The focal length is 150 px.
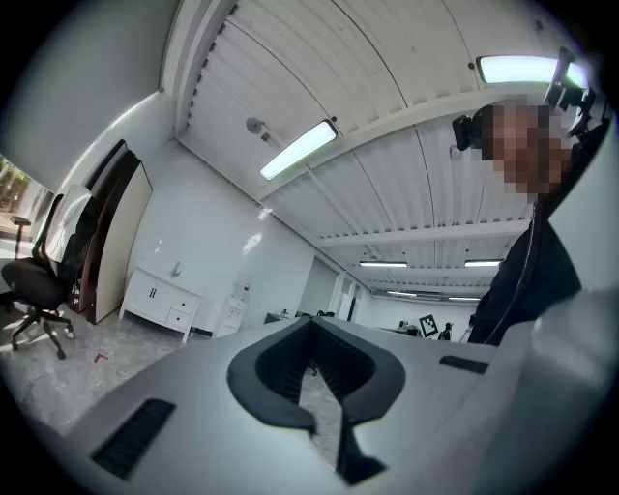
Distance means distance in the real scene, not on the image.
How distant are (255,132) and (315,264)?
3.742 m

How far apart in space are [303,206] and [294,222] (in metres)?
0.656

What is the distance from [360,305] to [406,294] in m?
1.840

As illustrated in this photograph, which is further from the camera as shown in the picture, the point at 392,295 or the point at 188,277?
the point at 392,295

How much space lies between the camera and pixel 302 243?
12.954 feet

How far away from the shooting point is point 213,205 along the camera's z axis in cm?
236.9

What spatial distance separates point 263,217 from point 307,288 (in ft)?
7.679

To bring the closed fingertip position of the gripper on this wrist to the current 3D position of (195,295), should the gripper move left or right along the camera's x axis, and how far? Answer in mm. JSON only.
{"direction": "left", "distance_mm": 1650}

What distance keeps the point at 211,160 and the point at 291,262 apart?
2.825m

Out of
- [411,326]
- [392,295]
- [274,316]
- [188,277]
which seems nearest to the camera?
[411,326]

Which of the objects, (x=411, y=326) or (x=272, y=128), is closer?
(x=411, y=326)

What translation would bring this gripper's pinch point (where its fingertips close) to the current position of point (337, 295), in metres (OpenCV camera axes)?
(0.959, 1.608, 4.958)

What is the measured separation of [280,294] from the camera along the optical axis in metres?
3.374

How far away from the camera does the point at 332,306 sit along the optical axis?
194.85 inches

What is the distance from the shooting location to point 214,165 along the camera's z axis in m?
2.223

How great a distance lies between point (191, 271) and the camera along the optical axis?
207.7 centimetres

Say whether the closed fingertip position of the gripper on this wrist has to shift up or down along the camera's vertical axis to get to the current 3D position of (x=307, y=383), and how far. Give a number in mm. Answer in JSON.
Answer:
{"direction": "down", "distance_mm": 2040}

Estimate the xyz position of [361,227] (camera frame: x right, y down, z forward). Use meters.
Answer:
(1.081, -0.458, 2.978)

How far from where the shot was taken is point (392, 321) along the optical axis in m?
4.672

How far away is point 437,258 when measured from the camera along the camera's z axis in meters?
2.959

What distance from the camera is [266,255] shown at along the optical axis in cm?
316.1

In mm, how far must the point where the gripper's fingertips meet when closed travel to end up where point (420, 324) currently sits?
376

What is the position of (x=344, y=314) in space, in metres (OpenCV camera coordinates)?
(1.302, 2.466, 5.146)

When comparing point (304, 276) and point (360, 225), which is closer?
point (360, 225)

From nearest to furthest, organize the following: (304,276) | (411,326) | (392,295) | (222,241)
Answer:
(411,326) → (222,241) → (304,276) → (392,295)

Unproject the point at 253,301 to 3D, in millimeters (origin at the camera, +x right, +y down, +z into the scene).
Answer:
(-1185, 1097, 2875)

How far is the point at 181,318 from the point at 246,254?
5.324ft
